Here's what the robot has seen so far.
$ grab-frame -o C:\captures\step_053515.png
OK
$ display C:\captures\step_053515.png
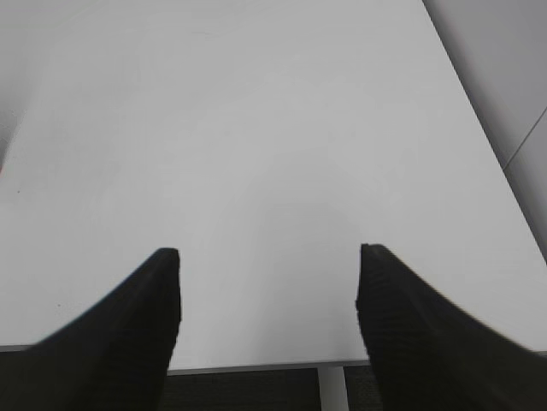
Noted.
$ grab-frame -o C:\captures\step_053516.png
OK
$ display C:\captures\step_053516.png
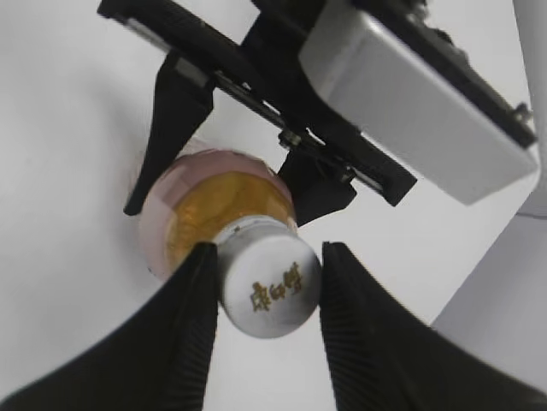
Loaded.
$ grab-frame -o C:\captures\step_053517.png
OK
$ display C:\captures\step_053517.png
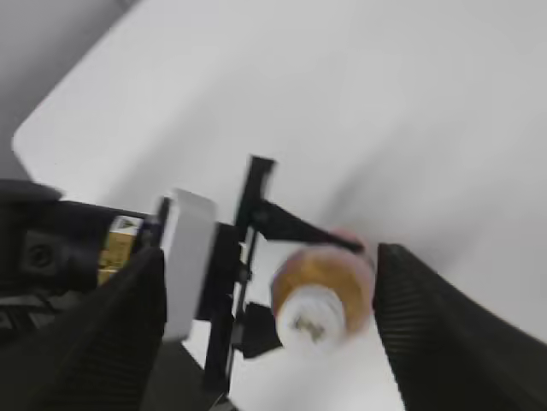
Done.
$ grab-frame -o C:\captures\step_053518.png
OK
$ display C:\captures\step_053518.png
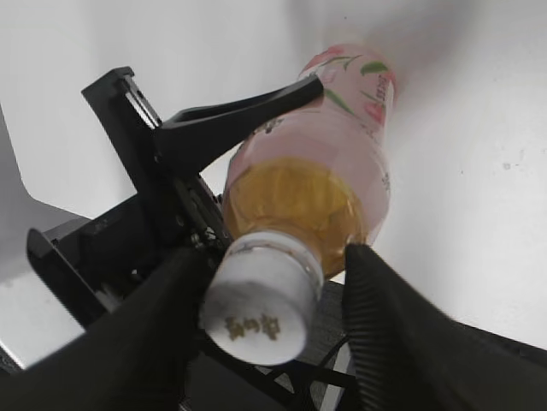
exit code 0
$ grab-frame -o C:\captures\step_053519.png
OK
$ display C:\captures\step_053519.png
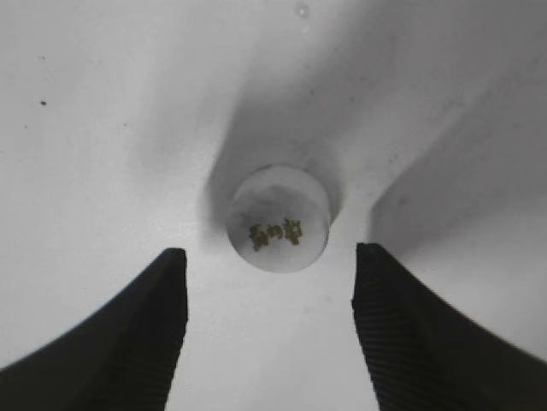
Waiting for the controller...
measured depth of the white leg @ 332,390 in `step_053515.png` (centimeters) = 93.3
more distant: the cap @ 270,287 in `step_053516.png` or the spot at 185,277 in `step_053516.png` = cap @ 270,287 in `step_053516.png`
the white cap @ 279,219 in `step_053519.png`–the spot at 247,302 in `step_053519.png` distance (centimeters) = 4.5
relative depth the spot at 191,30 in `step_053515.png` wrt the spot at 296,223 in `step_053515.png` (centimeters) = 17.5
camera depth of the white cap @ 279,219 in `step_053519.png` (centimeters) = 10.6
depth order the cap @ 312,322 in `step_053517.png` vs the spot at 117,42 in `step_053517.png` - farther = spot at 117,42 in `step_053517.png`
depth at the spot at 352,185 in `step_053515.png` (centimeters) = 42.2
